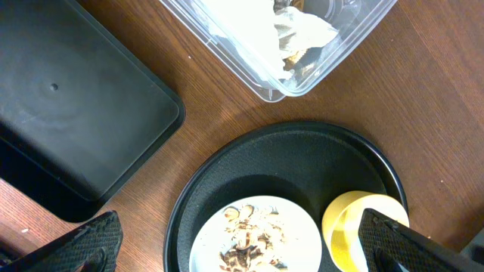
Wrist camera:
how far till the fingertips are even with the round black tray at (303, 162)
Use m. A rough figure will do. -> 0.23 meters.
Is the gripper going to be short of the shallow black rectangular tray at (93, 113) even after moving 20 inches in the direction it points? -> No.
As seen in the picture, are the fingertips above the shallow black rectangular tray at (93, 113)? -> No.
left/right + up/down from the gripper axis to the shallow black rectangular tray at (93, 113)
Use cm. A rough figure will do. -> Left 18 centimeters, down 3 centimeters.
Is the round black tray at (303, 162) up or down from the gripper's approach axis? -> Down.
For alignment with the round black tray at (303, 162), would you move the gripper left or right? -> Right.
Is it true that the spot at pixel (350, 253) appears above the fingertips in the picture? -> No.
